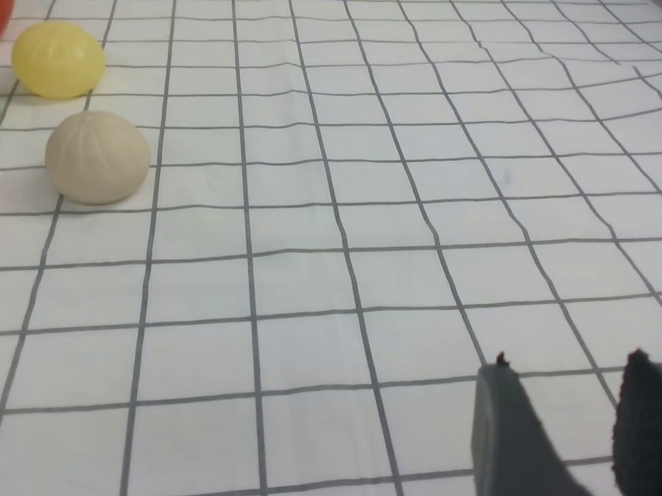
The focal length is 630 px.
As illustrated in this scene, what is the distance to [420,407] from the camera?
0.250m

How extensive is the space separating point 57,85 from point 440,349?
28.9 centimetres

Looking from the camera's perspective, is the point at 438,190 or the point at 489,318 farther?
the point at 438,190

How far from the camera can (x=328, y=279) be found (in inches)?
11.78

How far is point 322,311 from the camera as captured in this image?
0.284 m

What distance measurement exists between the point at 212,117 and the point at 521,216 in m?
0.200

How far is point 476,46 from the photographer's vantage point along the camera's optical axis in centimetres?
50.2

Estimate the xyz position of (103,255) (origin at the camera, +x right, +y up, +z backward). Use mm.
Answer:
(-110, -4, -302)

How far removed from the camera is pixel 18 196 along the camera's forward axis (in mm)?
332

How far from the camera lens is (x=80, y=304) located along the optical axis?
278 millimetres

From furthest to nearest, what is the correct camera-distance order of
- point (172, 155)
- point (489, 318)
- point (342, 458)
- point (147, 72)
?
1. point (147, 72)
2. point (172, 155)
3. point (489, 318)
4. point (342, 458)

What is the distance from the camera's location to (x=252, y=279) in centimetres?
29.6

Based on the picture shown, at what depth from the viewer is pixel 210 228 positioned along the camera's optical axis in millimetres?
321

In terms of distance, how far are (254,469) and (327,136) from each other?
0.226m

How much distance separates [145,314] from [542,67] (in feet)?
1.167

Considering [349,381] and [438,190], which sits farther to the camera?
[438,190]

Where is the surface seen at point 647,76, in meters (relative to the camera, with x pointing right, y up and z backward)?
(0.235, 0.127, -0.474)

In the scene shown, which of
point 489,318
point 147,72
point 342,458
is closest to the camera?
point 342,458

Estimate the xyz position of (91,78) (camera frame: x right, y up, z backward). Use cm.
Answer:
(-15.4, 10.9, -40.5)

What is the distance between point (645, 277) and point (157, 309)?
0.237 metres

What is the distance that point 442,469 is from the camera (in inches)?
9.11

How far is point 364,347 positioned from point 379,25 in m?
0.342

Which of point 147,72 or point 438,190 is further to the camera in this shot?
point 147,72
